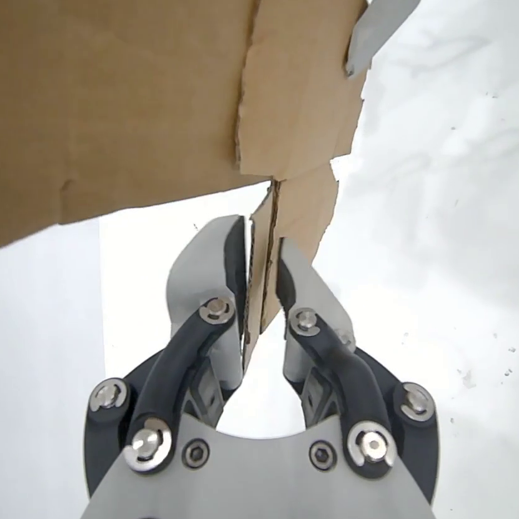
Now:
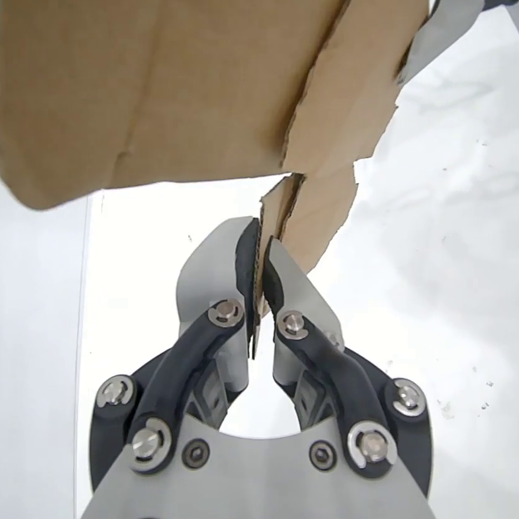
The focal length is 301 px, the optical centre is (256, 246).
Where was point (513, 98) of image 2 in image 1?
[515, 47]
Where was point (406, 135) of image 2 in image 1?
[403, 101]
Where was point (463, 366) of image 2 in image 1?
[480, 334]
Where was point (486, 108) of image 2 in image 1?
[487, 62]
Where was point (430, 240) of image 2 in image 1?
[436, 208]
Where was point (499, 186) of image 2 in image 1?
[507, 143]
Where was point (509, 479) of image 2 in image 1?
out of view
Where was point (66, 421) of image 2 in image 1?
hidden
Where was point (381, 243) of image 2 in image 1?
[386, 217]
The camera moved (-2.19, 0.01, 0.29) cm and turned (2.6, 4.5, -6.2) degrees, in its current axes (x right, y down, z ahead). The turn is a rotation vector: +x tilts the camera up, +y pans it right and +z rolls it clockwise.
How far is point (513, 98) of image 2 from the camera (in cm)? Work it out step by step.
Same point in image 1: (515, 47)
Lens distortion: too large to triangulate
Estimated depth ≈ 33.3 cm
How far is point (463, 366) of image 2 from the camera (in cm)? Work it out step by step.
Same point in image 1: (480, 334)
Lens distortion: too large to triangulate
Estimated depth ≈ 27.8 cm
